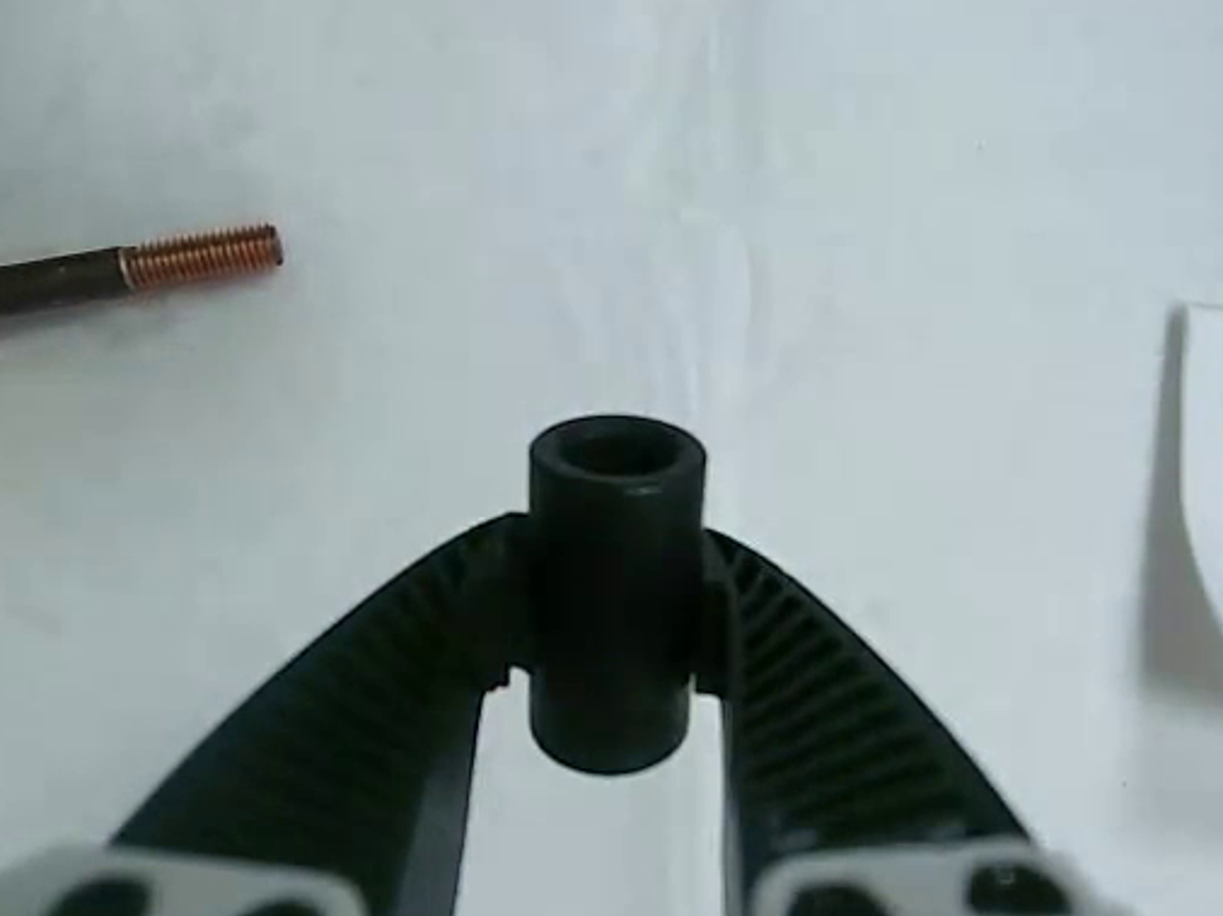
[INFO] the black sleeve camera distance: 0.114 meters.
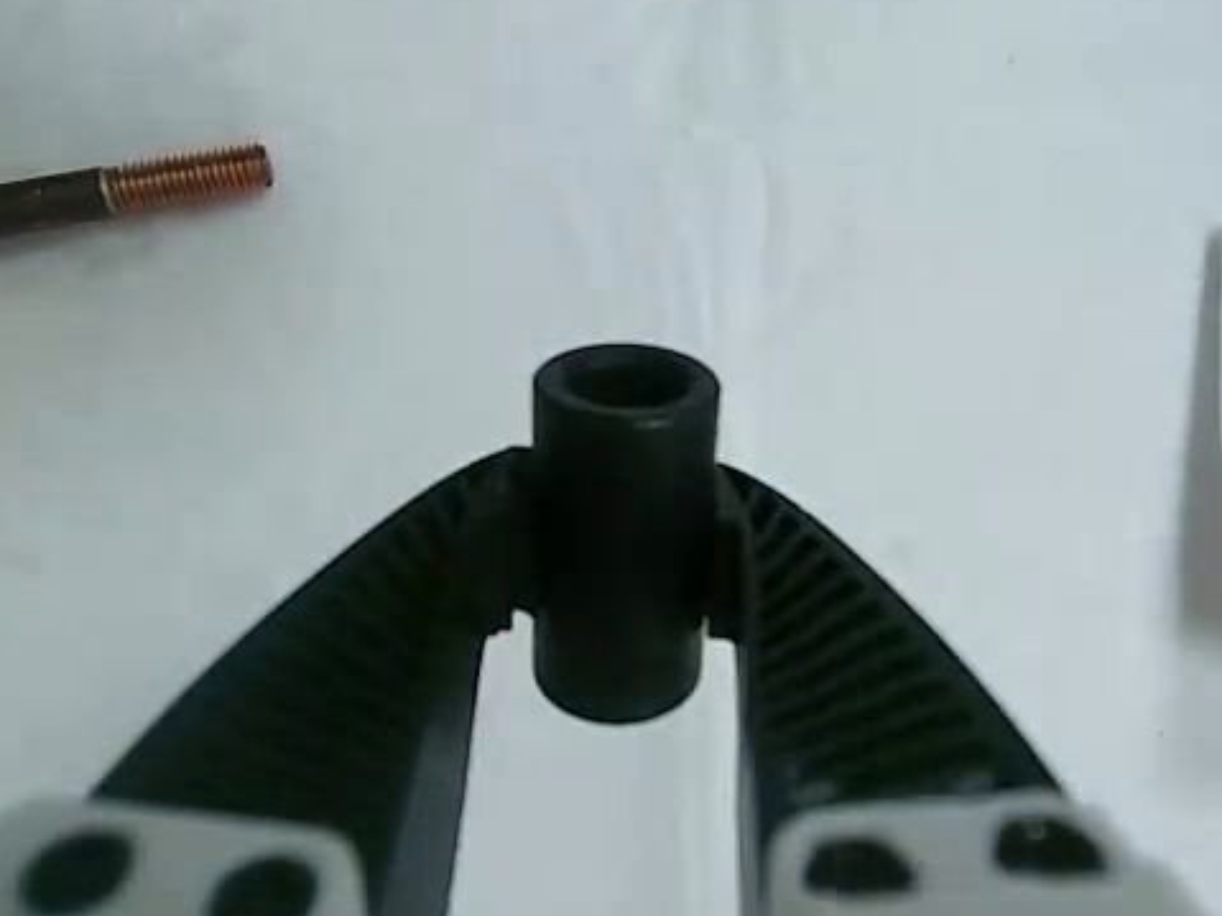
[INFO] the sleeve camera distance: 0.117 meters.
